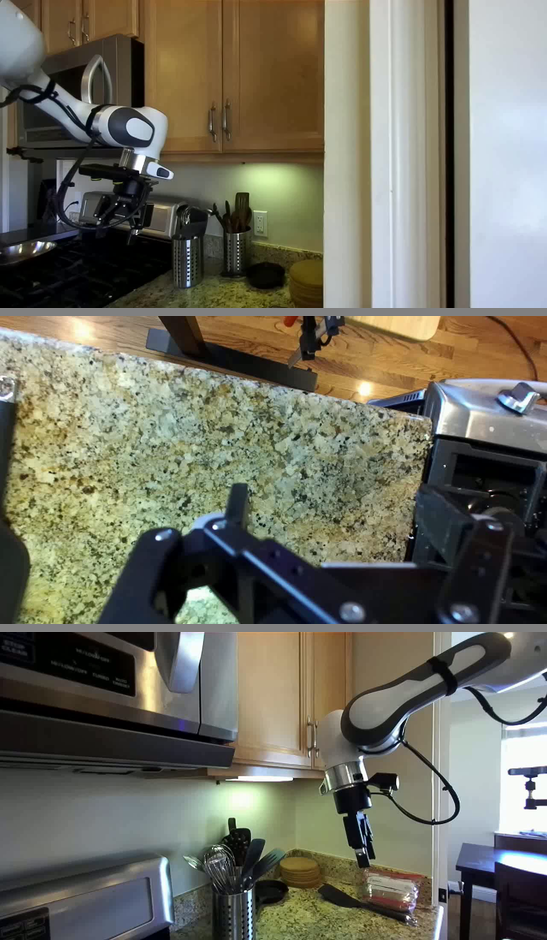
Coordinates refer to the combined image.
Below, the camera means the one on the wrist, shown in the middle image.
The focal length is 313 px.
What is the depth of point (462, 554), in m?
0.093
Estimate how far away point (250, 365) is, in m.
1.302
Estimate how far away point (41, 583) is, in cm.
43.1
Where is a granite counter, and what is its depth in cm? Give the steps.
Position in the image: (213, 444)
Edges: (8, 477), (419, 477)
Size in pixels = 419 − 8 = 411 px
True size ≈ 56.7 cm
Depth = focal length × true size ÷ size in pixels = 313 × 56.7 ÷ 411 = 43.2 cm
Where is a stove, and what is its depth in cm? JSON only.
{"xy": [492, 423], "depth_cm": 50.1}
